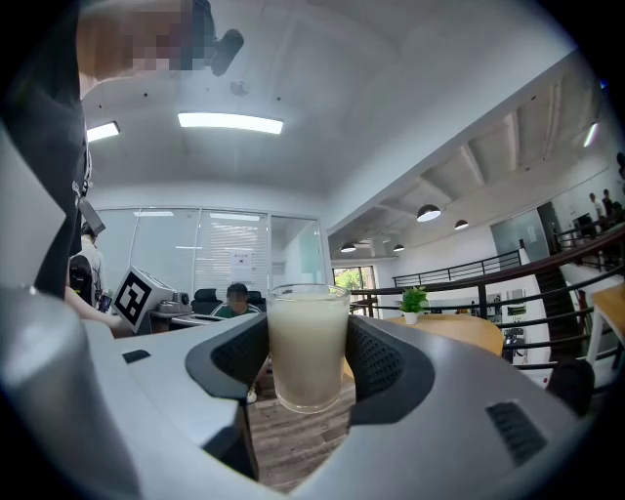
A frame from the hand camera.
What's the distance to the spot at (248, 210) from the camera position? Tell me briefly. Close to 7.5 feet.
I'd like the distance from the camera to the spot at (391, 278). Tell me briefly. Somewhere near 24.6 feet.
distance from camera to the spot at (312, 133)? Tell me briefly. Roughly 7.2 feet from the viewpoint.
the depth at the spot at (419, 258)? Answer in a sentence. It's roughly 20.4 feet from the lens.
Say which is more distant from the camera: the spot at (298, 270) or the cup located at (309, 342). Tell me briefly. The spot at (298, 270), I'd say.
